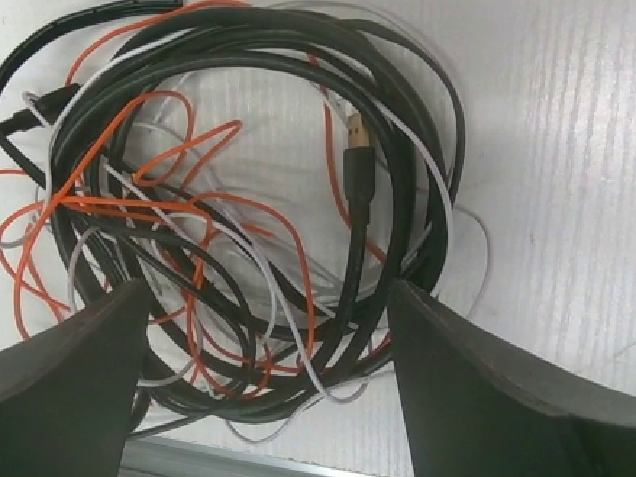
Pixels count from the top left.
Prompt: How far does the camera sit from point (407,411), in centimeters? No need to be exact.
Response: approx. 14 centimeters

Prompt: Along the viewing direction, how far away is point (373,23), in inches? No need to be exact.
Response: approx. 8 inches

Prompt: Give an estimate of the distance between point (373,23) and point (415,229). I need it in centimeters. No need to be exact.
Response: approx. 7 centimeters

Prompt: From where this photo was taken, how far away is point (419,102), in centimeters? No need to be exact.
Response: approx. 20 centimeters

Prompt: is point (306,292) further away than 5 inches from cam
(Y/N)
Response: Y

